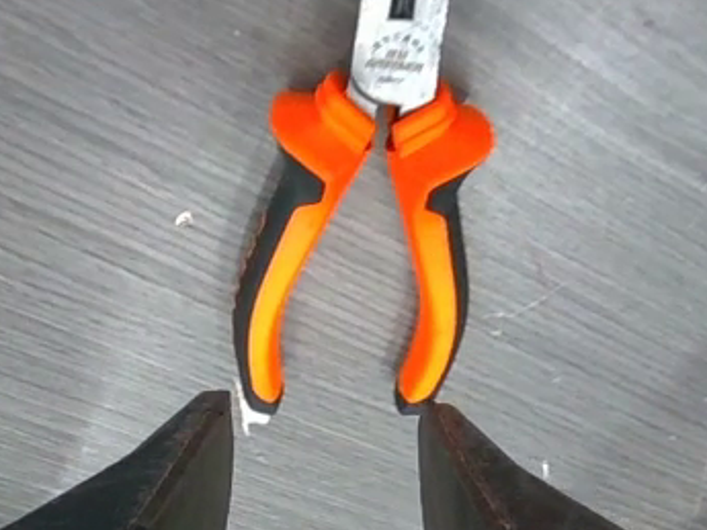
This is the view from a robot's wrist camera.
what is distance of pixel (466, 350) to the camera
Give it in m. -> 0.230 m.
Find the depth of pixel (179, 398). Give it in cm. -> 23.4 cm.
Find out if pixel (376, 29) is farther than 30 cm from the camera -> No.
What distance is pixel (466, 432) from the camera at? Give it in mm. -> 121 mm.
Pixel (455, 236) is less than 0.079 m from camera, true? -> No.
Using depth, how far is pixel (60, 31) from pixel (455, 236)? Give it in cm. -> 9.7 cm.
